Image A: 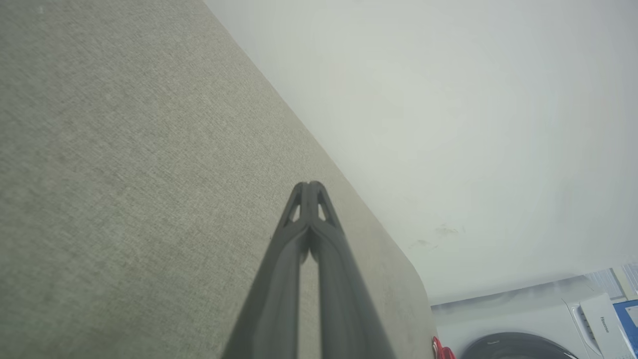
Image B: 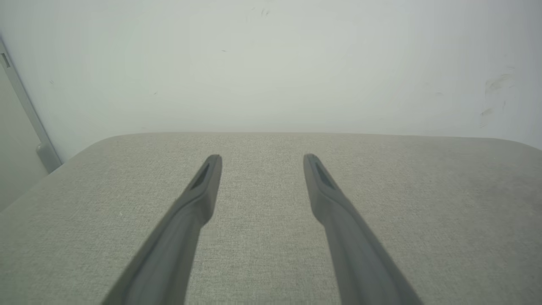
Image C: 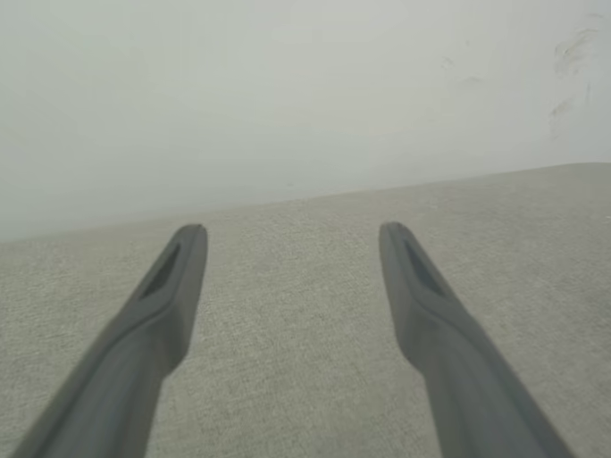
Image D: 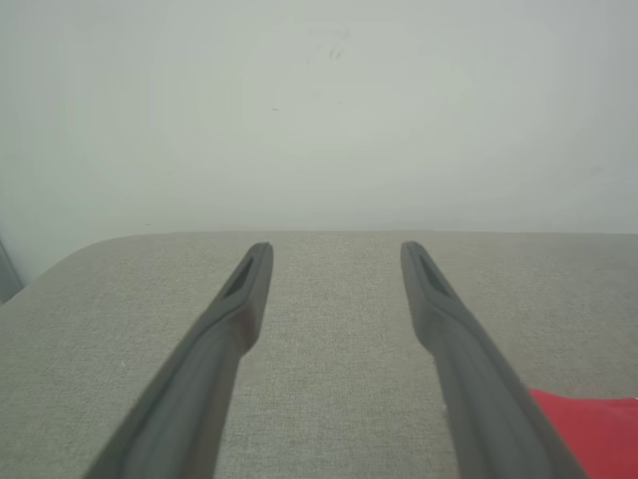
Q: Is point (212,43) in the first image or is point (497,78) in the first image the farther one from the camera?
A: Point (497,78) in the first image
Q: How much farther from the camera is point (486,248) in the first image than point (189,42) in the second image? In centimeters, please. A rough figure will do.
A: 30 centimetres
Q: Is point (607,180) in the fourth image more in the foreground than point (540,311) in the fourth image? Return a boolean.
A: False
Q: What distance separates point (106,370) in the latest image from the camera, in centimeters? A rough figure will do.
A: ~29 centimetres
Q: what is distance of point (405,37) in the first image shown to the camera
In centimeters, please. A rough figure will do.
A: ~51 centimetres
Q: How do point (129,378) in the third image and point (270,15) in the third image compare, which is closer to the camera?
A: Point (129,378) in the third image
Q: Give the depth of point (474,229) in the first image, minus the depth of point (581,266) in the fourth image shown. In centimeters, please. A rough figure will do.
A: 41 centimetres
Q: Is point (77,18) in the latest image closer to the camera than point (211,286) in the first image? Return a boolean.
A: False
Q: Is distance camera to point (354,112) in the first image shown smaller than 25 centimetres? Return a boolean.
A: False
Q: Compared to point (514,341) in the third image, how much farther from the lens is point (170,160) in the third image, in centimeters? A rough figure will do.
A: ~25 centimetres
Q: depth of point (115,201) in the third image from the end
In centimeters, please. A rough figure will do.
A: ~28 centimetres
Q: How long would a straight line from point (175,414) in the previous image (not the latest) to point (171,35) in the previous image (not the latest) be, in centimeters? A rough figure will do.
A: ~37 centimetres
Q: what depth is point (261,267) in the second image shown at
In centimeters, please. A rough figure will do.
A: ~21 centimetres
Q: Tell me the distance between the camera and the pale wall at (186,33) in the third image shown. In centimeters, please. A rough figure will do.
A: ~44 centimetres
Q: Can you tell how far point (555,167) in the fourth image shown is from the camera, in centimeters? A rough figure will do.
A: ~60 centimetres
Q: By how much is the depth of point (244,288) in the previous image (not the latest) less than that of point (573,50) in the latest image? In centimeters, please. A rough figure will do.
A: 22 centimetres
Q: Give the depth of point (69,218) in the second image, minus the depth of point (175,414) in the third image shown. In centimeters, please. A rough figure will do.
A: 5 centimetres
